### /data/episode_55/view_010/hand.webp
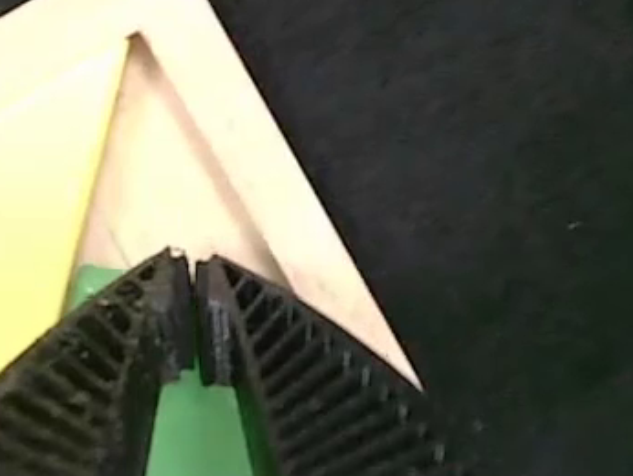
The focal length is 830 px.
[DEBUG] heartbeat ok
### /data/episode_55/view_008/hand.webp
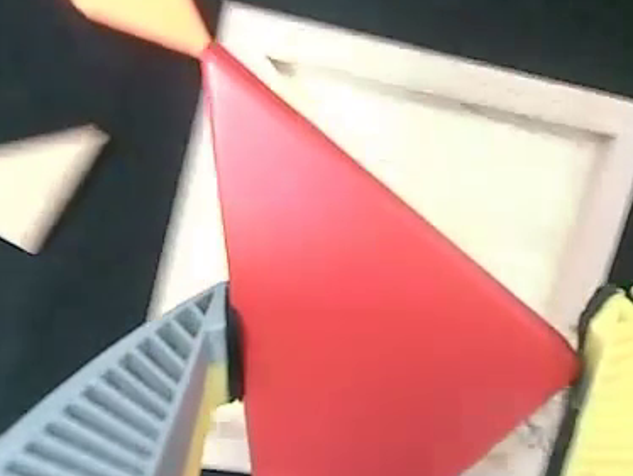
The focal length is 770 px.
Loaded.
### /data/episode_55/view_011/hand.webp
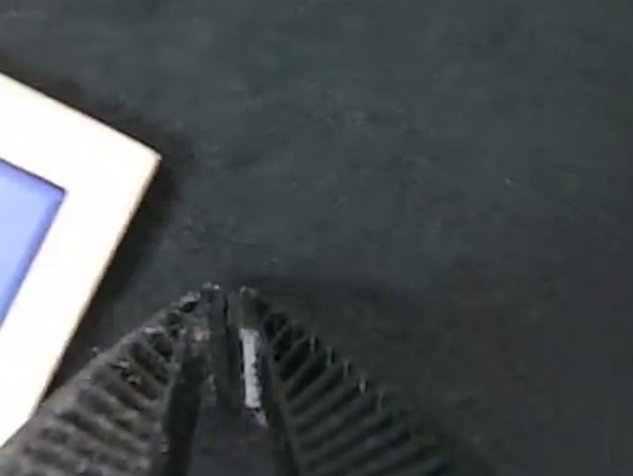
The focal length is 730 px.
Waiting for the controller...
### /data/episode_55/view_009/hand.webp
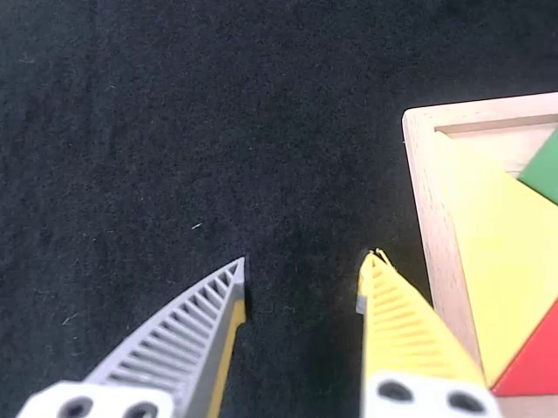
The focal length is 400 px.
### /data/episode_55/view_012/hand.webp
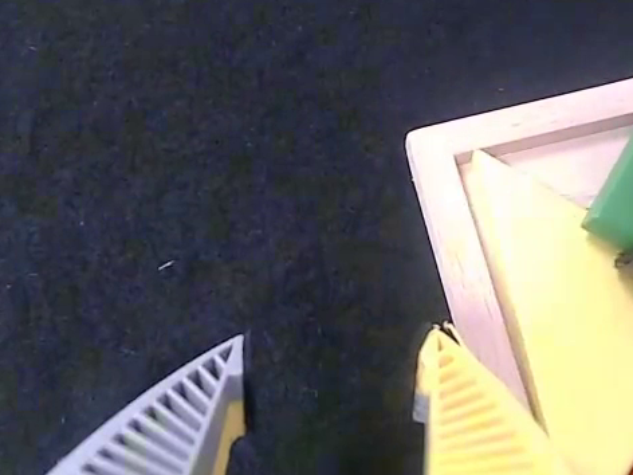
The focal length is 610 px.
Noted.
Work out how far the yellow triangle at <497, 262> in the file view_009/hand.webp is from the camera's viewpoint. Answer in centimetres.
14.3
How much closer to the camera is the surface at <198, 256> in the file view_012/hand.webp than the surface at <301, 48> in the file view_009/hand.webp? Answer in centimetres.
2.6
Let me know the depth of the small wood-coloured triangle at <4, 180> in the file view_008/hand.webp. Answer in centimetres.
17.9
